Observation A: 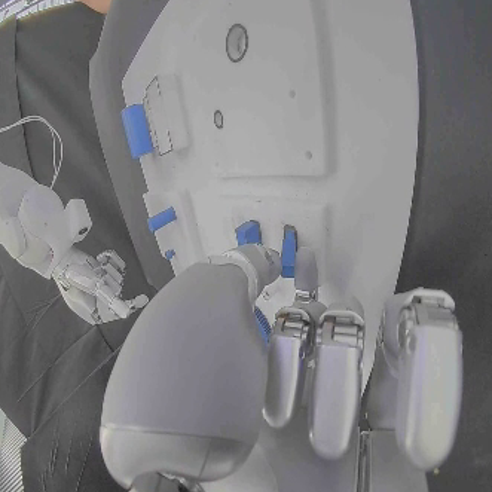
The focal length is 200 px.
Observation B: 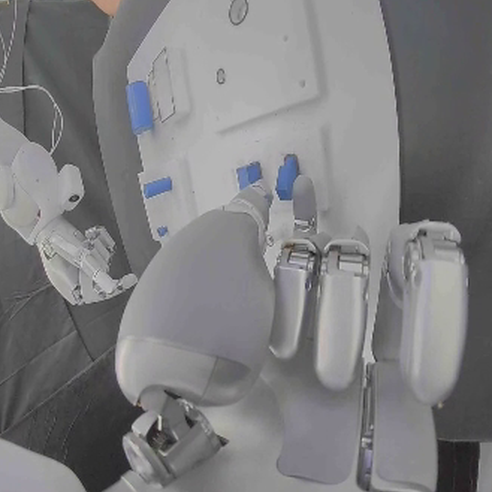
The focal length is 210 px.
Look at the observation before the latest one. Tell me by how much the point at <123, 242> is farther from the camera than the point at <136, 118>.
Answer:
Around 88.3 centimeters.
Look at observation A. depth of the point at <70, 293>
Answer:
Around 26.7 centimeters.
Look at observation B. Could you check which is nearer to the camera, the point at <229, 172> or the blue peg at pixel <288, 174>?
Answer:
The blue peg at pixel <288, 174>.
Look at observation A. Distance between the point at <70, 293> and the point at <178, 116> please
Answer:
Around 29.0 centimeters.
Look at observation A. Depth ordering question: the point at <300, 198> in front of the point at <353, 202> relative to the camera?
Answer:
No.
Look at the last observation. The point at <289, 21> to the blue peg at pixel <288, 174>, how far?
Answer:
Around 9.2 centimeters.
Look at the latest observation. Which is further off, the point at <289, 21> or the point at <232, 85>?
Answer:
The point at <232, 85>.
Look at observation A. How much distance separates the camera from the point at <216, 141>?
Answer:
Around 17.1 centimeters.
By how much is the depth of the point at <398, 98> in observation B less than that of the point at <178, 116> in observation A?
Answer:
10.6 centimeters.
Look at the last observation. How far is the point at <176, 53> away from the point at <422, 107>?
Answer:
Around 24.8 centimeters.
